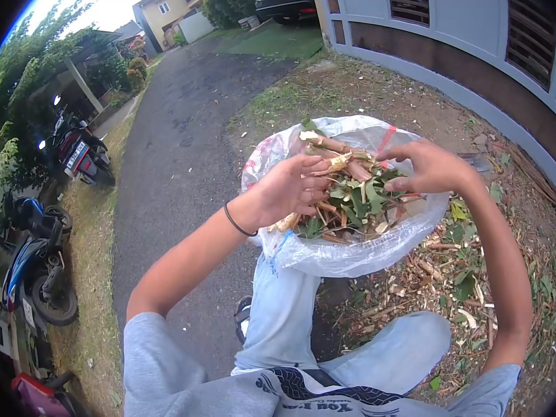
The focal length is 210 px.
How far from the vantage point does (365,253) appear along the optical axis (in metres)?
0.28

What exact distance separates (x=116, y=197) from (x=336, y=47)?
2618 millimetres

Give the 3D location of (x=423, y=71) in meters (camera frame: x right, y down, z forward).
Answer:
(1.130, -1.086, 1.119)

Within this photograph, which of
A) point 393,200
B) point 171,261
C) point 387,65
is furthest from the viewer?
point 387,65

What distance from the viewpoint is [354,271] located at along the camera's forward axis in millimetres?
297

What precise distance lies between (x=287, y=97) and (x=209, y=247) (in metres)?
1.54

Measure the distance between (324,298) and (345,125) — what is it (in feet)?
2.07

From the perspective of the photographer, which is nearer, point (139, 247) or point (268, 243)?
point (268, 243)

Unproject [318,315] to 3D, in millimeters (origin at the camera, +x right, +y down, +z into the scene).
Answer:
(149, 406, 726)

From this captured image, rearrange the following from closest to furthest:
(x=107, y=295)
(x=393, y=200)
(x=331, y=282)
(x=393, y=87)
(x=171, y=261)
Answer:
1. (x=171, y=261)
2. (x=393, y=200)
3. (x=331, y=282)
4. (x=107, y=295)
5. (x=393, y=87)

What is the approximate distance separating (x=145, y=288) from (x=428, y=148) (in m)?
0.45

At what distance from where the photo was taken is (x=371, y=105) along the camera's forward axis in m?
1.24

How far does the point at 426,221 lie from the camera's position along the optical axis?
0.26 meters

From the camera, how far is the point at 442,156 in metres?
0.21

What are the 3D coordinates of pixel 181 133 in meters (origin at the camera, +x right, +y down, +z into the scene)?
(-0.861, -0.658, 1.676)

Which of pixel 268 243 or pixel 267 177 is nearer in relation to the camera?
pixel 267 177

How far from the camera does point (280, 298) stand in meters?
0.42

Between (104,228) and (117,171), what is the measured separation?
2.483ft

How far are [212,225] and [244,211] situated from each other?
0.05 meters

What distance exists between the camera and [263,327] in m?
0.42

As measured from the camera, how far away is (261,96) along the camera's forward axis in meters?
1.61

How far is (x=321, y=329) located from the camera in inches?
27.47

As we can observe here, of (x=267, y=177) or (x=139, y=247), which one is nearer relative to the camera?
(x=267, y=177)
